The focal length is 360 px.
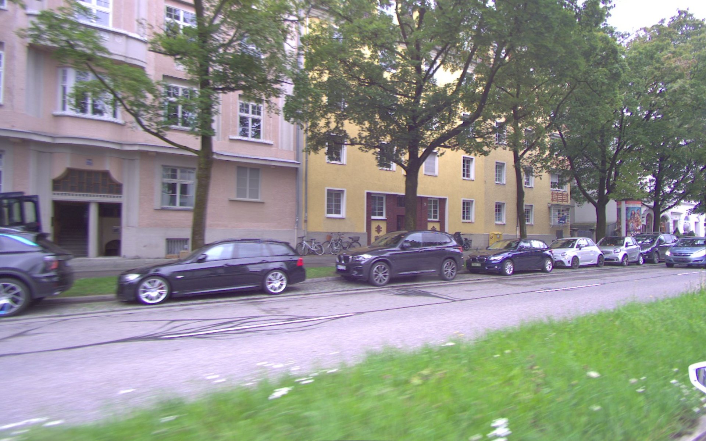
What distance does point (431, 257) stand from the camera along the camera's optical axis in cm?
1194

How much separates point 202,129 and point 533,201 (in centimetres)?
2884

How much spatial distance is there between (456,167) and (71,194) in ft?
74.2

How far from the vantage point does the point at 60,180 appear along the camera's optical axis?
1523cm

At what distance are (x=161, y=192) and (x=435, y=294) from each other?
14.0 meters

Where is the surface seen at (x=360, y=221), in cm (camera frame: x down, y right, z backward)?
(-9, 32, -2227)

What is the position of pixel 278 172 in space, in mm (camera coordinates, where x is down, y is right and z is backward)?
(-2613, -4175, -19564)

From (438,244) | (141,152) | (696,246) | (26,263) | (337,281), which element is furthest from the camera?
(696,246)

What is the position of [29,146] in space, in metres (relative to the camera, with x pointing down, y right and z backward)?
(-2.92, -12.95, -14.37)

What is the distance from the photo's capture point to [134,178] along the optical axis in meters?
16.2

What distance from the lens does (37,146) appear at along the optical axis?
14.6 m

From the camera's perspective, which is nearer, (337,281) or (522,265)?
(337,281)

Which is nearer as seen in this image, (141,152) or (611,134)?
(141,152)

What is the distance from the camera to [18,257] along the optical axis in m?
6.96

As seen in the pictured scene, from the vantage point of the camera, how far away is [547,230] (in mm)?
32186

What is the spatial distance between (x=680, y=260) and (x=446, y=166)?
13.7 metres

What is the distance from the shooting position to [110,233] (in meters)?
18.8

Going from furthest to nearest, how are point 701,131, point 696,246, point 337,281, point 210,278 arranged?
point 701,131 > point 696,246 > point 337,281 > point 210,278

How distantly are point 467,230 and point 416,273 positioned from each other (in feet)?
48.1

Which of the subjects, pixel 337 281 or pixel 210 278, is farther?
pixel 337 281

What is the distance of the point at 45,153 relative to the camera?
583 inches

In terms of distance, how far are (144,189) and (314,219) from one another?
8489 mm

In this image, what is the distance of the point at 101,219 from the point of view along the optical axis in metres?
18.6
